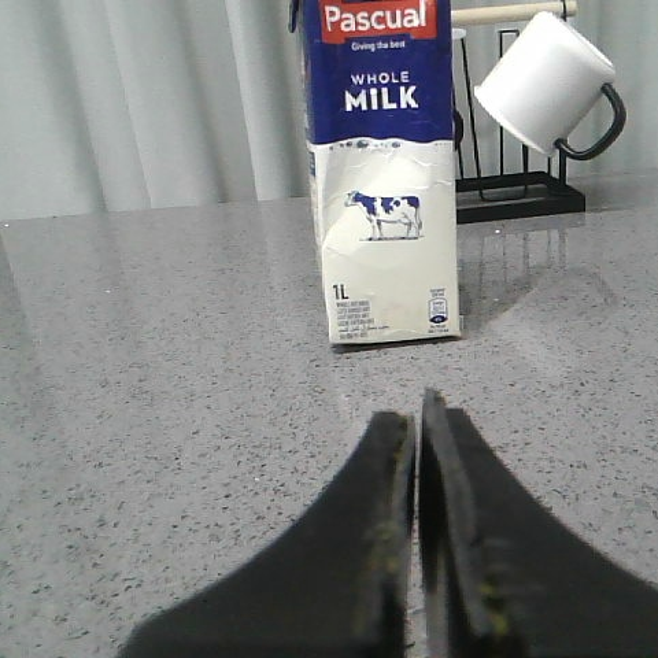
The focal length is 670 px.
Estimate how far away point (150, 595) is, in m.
0.215
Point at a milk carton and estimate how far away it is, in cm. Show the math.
Pixel: (377, 62)
Endpoints: (310, 172), (453, 168)
Size in the image = sqrt((453 - 310)**2 + (172 - 168)**2) = 143 px
Real size ~ 7.2 cm
Distance = focal length * real size / size in the image = 670 * 7.2 / 143 = 33.7 cm
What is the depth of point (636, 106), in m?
0.764
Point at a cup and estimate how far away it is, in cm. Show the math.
Pixel: (550, 76)
Endpoints: (507, 52), (614, 140)
Size in the image = sqrt((614 - 507)**2 + (140 - 52)**2) = 139 px
Real size ~ 11.4 cm
Distance = focal length * real size / size in the image = 670 * 11.4 / 139 = 54.9 cm
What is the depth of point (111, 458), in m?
0.289
